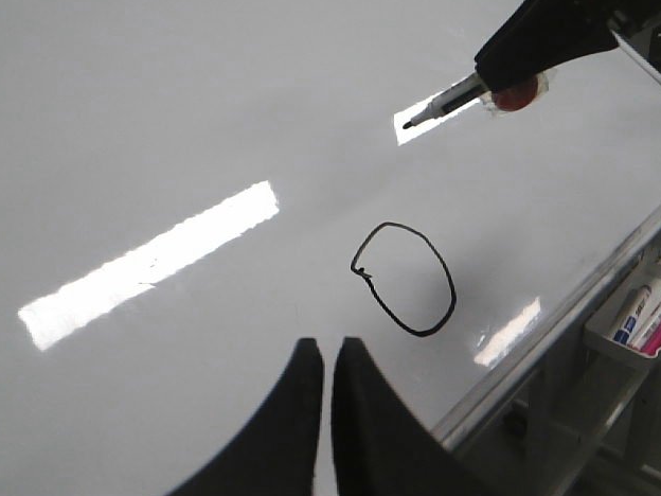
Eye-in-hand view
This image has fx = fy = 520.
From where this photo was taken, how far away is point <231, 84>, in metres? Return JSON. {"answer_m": 0.48}
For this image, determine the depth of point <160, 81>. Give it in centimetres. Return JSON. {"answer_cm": 46}
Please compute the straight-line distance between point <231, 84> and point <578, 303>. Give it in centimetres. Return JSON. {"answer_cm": 38}
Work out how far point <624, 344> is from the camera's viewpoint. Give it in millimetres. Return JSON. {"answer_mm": 656}
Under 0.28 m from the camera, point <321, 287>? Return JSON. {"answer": false}
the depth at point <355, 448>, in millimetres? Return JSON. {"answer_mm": 79}
